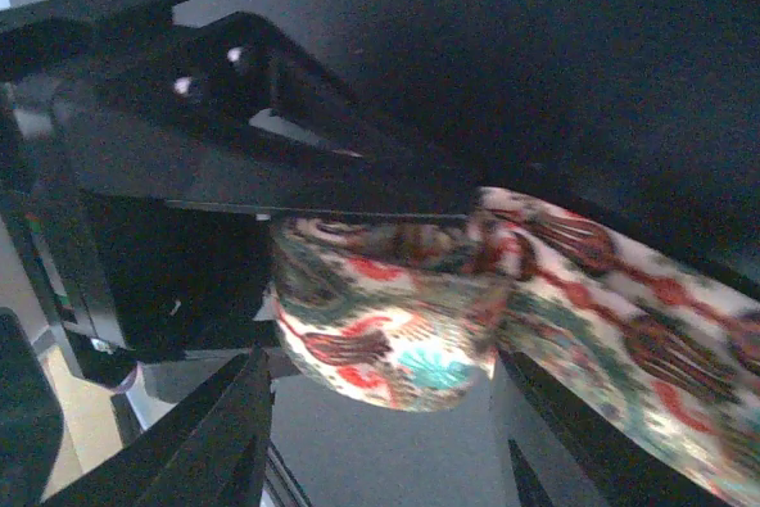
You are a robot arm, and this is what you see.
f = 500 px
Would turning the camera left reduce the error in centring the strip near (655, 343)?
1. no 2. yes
1
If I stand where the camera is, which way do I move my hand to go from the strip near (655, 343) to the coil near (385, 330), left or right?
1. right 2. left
2
